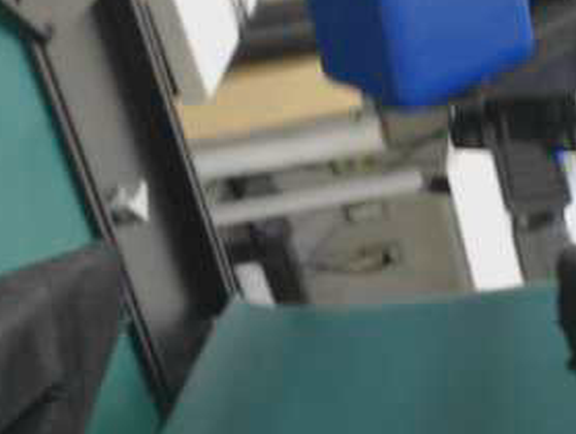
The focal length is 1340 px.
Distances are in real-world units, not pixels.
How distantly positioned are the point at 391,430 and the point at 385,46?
533 millimetres

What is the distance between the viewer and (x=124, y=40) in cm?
85.9

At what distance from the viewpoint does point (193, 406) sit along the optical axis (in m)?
0.85

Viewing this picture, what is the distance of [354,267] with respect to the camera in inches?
85.77

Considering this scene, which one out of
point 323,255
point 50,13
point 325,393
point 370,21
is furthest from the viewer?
point 323,255

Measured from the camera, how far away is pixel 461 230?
6.020ft

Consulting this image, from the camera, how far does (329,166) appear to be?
6.889 feet

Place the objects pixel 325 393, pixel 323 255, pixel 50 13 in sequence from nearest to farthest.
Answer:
pixel 50 13 → pixel 325 393 → pixel 323 255

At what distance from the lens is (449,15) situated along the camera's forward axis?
0.29 metres

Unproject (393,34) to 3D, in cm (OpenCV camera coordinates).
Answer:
(2.2, -3.8, 28.2)

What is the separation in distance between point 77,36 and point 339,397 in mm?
269

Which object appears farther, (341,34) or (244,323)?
(244,323)

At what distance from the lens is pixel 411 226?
212.6 centimetres

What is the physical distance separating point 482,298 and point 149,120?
249mm

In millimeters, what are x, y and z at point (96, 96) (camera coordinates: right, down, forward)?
(-115, -72, 816)

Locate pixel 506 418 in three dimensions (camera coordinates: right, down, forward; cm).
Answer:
(12.7, 11.7, 77.4)

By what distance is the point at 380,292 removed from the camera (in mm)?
2193

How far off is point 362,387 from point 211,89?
330 millimetres

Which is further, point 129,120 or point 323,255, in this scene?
point 323,255

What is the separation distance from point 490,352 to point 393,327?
77 millimetres

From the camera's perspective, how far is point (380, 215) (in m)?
2.13

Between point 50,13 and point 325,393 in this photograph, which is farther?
point 325,393

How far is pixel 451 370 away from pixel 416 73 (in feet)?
1.85
